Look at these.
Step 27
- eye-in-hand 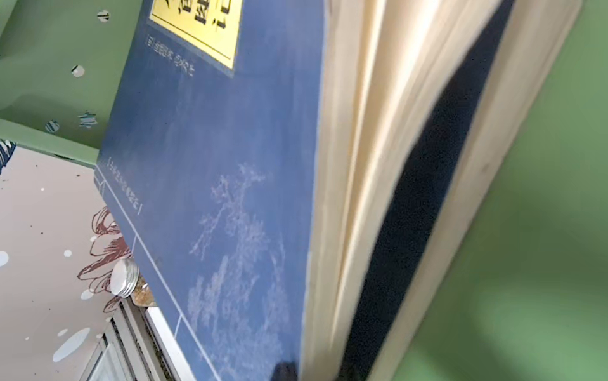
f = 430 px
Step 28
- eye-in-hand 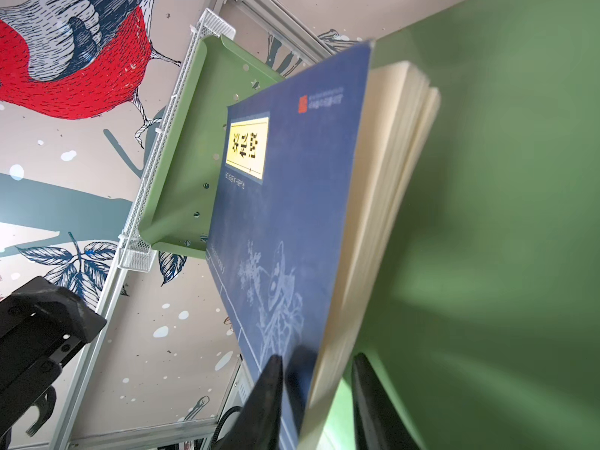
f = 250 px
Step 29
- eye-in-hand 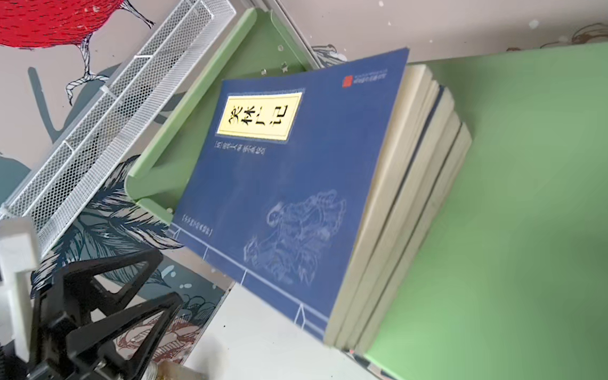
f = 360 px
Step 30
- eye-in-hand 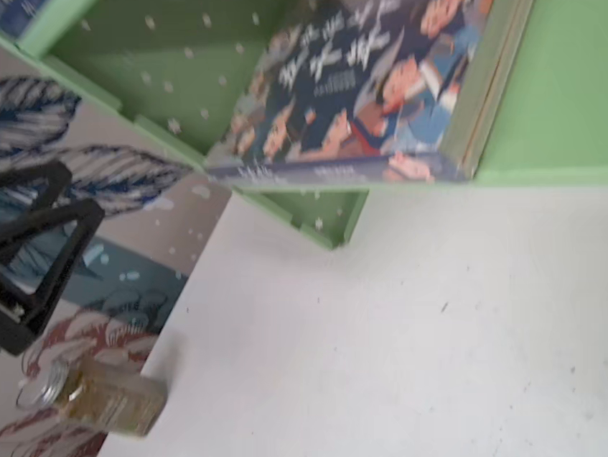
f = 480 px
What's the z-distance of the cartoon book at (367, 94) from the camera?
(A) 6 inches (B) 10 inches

(B) 10 inches

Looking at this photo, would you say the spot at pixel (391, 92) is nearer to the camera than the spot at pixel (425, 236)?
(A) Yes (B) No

(A) Yes

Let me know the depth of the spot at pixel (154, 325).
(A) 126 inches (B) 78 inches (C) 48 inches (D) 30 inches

(D) 30 inches

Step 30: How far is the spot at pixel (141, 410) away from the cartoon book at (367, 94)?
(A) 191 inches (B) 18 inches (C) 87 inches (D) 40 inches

(B) 18 inches

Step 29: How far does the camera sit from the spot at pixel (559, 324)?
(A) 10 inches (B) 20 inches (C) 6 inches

(C) 6 inches

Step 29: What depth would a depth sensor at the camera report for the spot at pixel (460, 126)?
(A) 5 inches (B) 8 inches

(B) 8 inches

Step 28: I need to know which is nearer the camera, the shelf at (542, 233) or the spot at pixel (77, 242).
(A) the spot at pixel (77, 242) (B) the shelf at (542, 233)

(B) the shelf at (542, 233)

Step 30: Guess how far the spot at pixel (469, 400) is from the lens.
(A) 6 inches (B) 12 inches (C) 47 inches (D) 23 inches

(B) 12 inches

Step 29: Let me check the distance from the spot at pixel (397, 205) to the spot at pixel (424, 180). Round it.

1 inch

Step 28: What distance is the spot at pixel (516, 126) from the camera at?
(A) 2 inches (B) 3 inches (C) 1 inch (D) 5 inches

(B) 3 inches

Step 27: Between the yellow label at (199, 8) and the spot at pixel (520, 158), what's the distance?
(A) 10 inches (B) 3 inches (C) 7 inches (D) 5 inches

(D) 5 inches

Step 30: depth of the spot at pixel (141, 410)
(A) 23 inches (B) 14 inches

(A) 23 inches

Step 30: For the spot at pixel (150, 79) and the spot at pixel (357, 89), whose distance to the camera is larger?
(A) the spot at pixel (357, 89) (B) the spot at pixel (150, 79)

(B) the spot at pixel (150, 79)

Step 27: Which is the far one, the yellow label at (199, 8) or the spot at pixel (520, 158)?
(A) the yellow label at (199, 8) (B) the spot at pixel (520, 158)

(A) the yellow label at (199, 8)

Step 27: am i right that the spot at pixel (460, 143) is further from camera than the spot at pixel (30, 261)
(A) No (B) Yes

(A) No

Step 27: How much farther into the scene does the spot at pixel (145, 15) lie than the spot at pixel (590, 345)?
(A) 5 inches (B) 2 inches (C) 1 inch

(A) 5 inches

